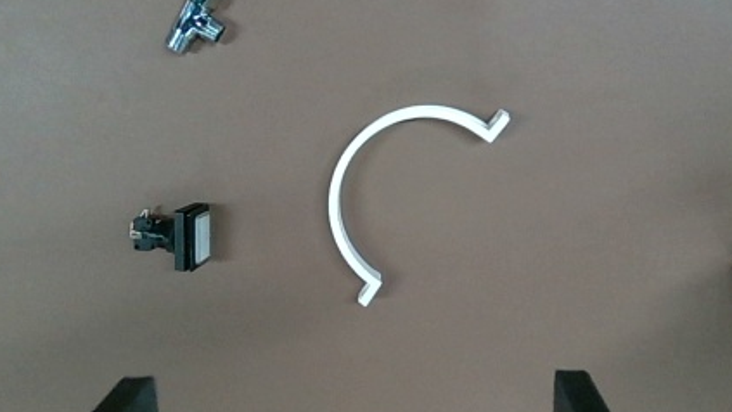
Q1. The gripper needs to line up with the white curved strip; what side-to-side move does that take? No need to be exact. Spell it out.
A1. Right by eight centimetres

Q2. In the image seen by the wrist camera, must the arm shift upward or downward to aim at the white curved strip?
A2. Up

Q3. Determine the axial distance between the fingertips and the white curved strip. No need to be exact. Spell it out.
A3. Thirty-eight centimetres

